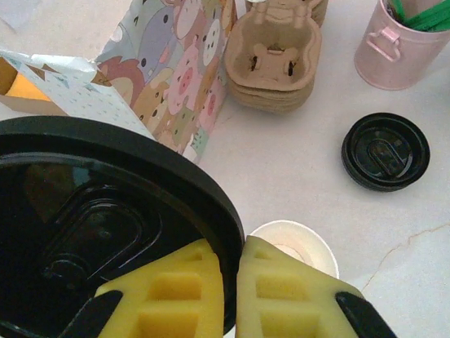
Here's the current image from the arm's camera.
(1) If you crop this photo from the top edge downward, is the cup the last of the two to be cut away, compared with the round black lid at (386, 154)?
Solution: No.
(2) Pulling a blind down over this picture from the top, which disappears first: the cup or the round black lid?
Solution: The cup.
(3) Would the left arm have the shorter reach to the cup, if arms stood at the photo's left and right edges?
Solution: No.
